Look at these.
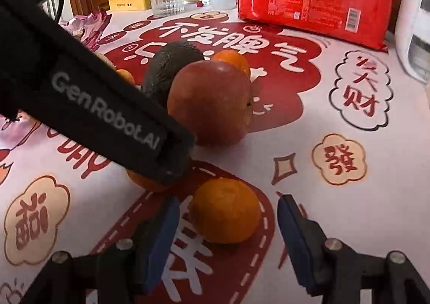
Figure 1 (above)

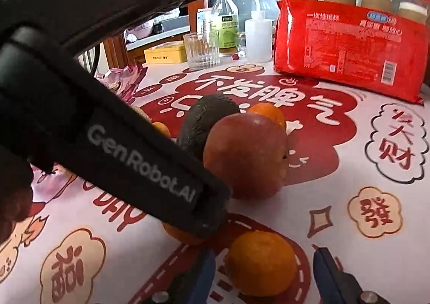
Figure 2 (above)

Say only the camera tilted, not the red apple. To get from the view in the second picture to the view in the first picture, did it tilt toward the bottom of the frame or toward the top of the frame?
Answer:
Toward the bottom of the frame
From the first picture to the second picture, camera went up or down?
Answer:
Up
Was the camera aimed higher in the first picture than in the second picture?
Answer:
No
